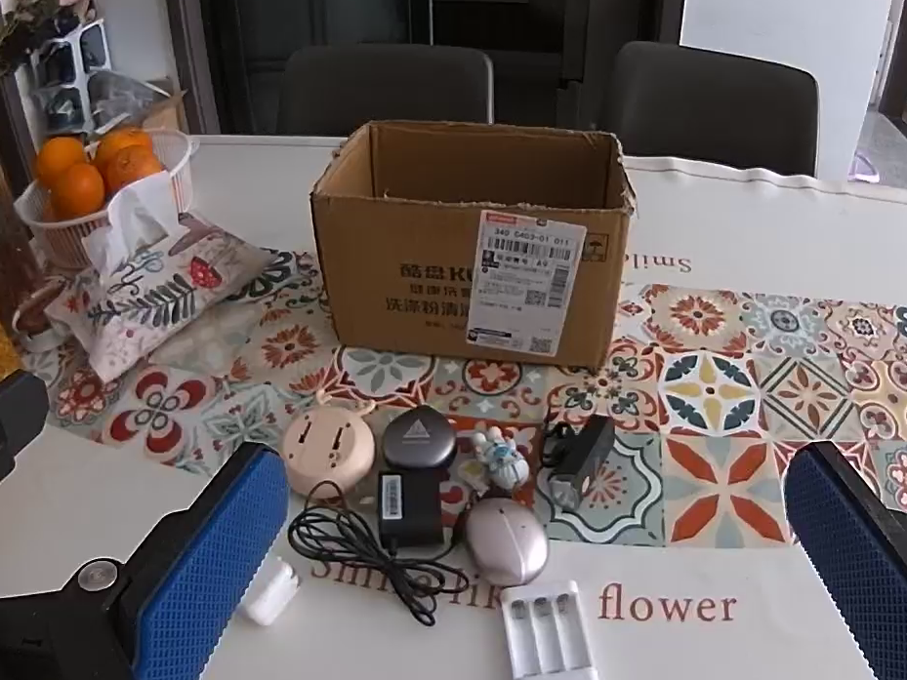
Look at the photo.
Q1. If the photo is rotated 90 degrees clockwise, which ends up farther right: the white battery charger or the black plug?
a: the black plug
b: the white battery charger
A1. a

Q2. If a slot were just wide enough for the open cardboard box at <474, 243> to pass through, could the pinkish mouse pass through it too?
a: no
b: yes
A2. b

